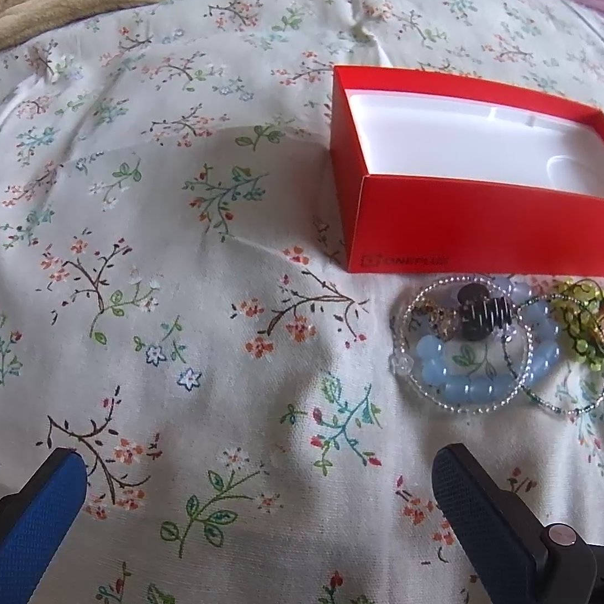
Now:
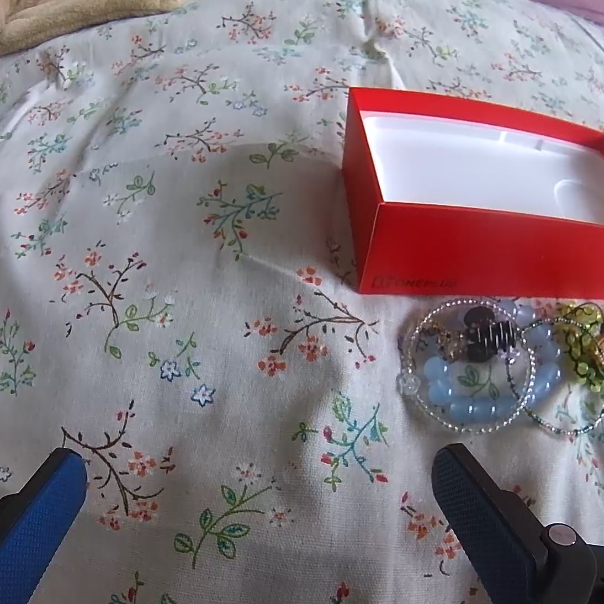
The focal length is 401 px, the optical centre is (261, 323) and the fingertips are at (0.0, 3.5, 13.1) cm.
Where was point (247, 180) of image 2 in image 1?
[232, 162]
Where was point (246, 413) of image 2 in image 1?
[233, 396]
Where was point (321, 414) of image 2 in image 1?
[310, 395]
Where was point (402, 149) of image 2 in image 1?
[390, 126]
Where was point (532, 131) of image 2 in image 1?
[523, 107]
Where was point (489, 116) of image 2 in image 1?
[479, 93]
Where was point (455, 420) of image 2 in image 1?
[451, 401]
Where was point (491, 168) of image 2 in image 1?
[482, 145]
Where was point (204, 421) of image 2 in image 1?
[190, 406]
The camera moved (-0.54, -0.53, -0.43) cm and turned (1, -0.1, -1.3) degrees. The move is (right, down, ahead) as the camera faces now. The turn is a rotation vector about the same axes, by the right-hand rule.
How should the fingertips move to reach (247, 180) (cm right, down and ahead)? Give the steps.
In image 1: (232, 162)
Lens distortion: small
With the camera's turn undone = (232, 162) rotated by (-1, 0.1, 1.3) degrees = (236, 169)
Disparity in x = 236 - 247 = -11 px
Pixels from centre = 236 - 261 = -25 px
Depth = (focal length * move right - pixels from centre * move ahead) / disparity = (401 * (-0.54) - (-25) * (-0.43)) / (-11) = (-216.54 - 10.75) / (-11) = -227.29 / (-11) = 20.7 cm
Right of the camera ≈ -0.8 cm
Down from the camera ≈ -7.7 cm
Offset = (right, down, depth) - fingertips = (-0.8, -7.7, 20.7) - (0.0, 3.5, 13.1) = (-0.8, -11.2, 7.6) cm
Between the fingers? no
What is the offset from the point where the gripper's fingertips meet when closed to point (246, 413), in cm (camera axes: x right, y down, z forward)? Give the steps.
In image 1: (233, 396)
Lens distortion: small
With the camera's turn undone = (233, 396) rotated by (-1, 0.1, 1.3) degrees = (232, 403)
Disparity in x = 232 - 246 = -14 px
Pixels from centre = 232 - 261 = -29 px
Depth = (focal length * move right - pixels from centre * move ahead) / disparity = (401 * (-0.54) - (-29) * (-0.43)) / (-14) = (-216.54 - 12.47) / (-14) = -229.01 / (-14) = 16.4 cm
Right of the camera = (x - centre x) * depth / focal length = (246 - 261) * 16.4 / 401 = -0.6 cm
Down from the camera = (y - centre y) * depth / focal length = (413 - 323) * 16.4 / 401 = 3.7 cm
Offset = (right, down, depth) - fingertips = (-0.6, 3.7, 16.4) - (0.0, 3.5, 13.1) = (-0.6, 0.2, 3.3) cm
Between the fingers? no
